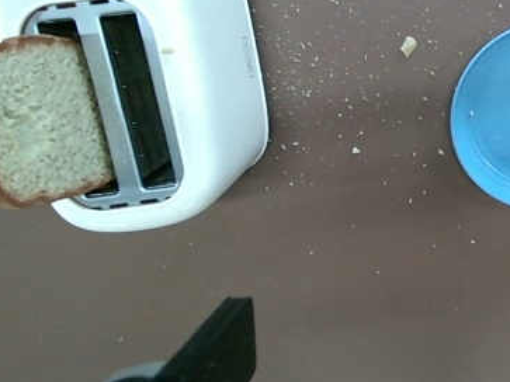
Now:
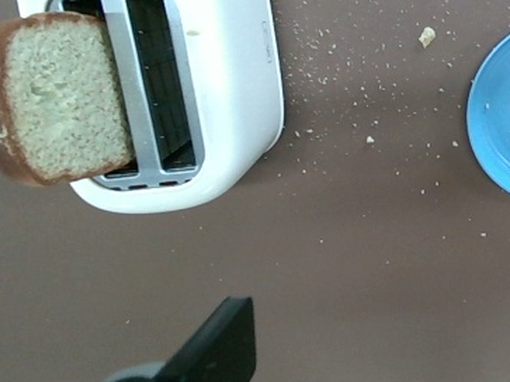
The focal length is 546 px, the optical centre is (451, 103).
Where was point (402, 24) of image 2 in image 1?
[383, 34]
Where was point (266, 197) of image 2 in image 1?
[254, 210]
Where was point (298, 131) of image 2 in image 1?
[284, 144]
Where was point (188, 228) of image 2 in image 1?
[178, 244]
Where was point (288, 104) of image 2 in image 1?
[273, 118]
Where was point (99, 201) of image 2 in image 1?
[80, 221]
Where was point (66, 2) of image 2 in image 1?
[42, 24]
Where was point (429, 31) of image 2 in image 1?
[410, 41]
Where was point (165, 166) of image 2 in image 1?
[145, 184]
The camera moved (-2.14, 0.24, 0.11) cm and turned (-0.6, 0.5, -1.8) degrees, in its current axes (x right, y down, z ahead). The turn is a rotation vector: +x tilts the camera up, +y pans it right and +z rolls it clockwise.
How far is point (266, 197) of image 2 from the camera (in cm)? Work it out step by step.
In image 1: (254, 210)
Lens distortion: small
With the camera's turn undone = (254, 210) rotated by (0.6, -0.5, 1.8) degrees = (246, 198)
Shift in x = 246 - 266 = -20 px
Pixels from centre = 246 - 451 = -205 px
Depth = (focal length × move right - pixels from centre × move ahead) / shift = (546 × (-2.14) - (-205) × 0.11) / (-20) = (-1168.44 - (-22.55)) / (-20) = -1145.89 / (-20) = 57.3 cm
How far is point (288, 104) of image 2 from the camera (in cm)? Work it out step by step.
In image 1: (273, 118)
Lens distortion: small
With the camera's turn undone = (273, 118) rotated by (0.6, -0.5, 1.8) degrees = (267, 107)
Shift in x = 267 - 288 = -21 px
Pixels from centre = 267 - 451 = -184 px
Depth = (focal length × move right - pixels from centre × move ahead) / shift = (546 × (-2.14) - (-184) × 0.11) / (-21) = (-1168.44 - (-20.24)) / (-21) = -1148.2 / (-21) = 54.7 cm
